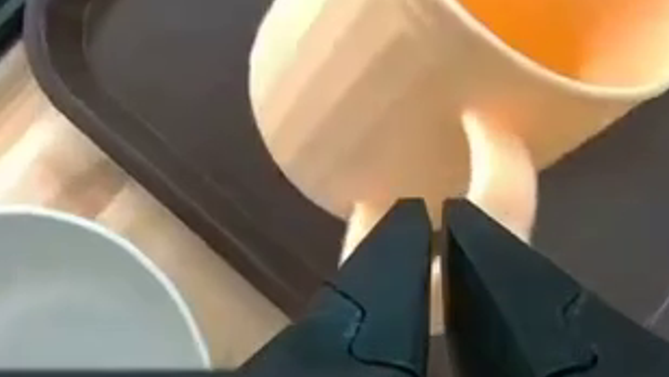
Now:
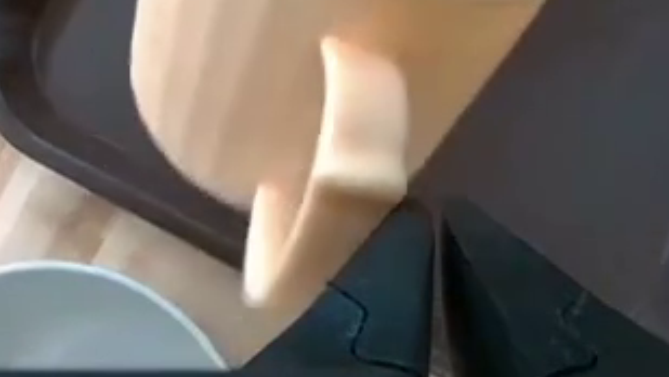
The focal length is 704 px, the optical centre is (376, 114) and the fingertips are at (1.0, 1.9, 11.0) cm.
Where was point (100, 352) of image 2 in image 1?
[77, 309]
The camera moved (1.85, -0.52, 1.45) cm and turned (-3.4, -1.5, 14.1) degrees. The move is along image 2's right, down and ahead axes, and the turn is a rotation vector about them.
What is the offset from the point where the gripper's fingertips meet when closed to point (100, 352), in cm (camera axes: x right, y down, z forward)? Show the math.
In image 1: (77, 309)
Lens distortion: small
Corrected for the turn = (77, 309) rotated by (3.4, 1.5, -14.1) degrees = (153, 326)
Parallax in x = 153 - 100 = 53 px
Pixels from centre = 153 - 376 = -223 px
Depth = (focal length * move right - pixels from centre * move ahead) / parallax = (704 * 1.85 - (-223) * 1.45) / 53 = (1302.4 - (-323.35)) / 53 = 1625.75 / 53 = 30.7 cm
Right of the camera = (x - centre x) * depth / focal length = (100 - 376) * 30.7 / 704 = -12.0 cm
Down from the camera = (y - centre y) * depth / focal length = (352 - 114) * 30.7 / 704 = 10.4 cm
Offset = (right, down, depth) - fingertips = (-12.0, 10.4, 30.7) - (1.0, 1.9, 11.0) = (-13.0, 8.5, 19.7) cm
If I closed now, would that point be between the fingertips? no
